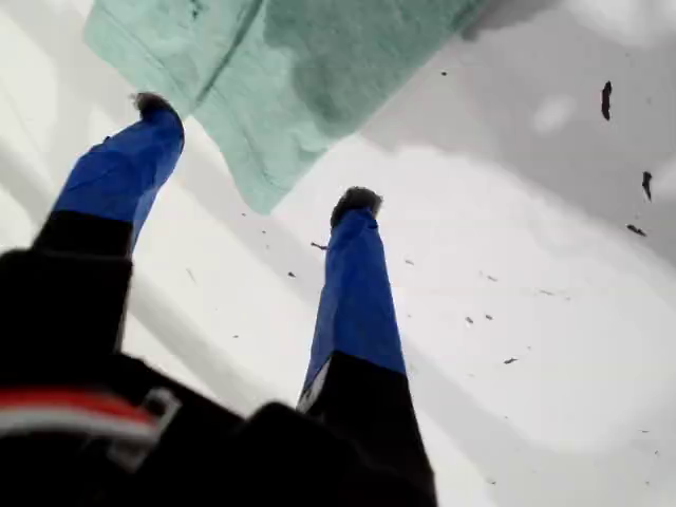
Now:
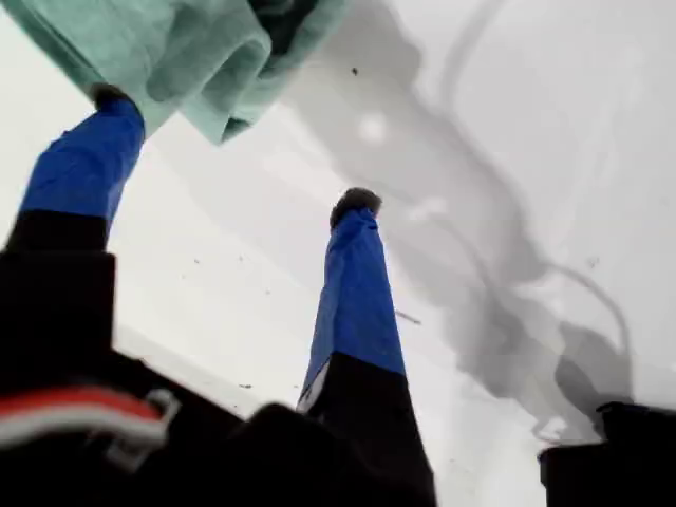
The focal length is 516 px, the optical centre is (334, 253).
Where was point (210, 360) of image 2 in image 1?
[273, 212]
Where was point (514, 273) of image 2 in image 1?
out of view
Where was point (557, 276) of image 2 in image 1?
out of view
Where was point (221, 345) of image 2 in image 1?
[297, 191]
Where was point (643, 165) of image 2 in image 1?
out of view
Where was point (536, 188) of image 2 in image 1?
out of view
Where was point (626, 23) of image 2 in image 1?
out of view
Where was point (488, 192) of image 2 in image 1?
out of view
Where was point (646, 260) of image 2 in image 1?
out of view
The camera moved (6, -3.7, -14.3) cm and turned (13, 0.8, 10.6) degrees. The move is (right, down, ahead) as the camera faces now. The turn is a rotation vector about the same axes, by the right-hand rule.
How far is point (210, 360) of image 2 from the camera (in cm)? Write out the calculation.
Same point in image 1: (273, 212)
Lens distortion: small
Corrected for the turn = (273, 212) rotated by (-13, -0.8, -10.6) degrees = (269, 342)
Disparity in x = 269 - 210 = 59 px
Pixels from centre = 269 - 334 = -65 px
Depth = (focal length × move right - pixels from centre × move ahead) / disparity = (516 × 6 - (-65) × (-14.3)) / 59 = (3096 - 929.5) / 59 = 2166.5 / 59 = 36.7 cm
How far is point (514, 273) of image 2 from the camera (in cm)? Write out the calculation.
Same point in image 1: out of view, so can't triangulate
Depth by eye ≈ 25.3 cm
